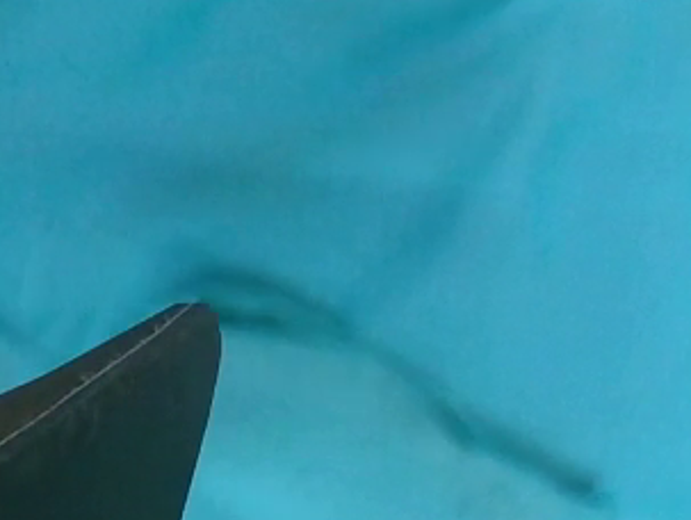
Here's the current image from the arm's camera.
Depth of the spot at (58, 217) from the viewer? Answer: 21.1 centimeters.
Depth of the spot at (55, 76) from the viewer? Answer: 20.1 centimeters.
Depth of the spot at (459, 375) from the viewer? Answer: 23.8 centimeters.
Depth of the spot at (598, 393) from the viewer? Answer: 24.7 centimeters.
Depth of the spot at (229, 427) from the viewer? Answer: 23.4 centimeters.
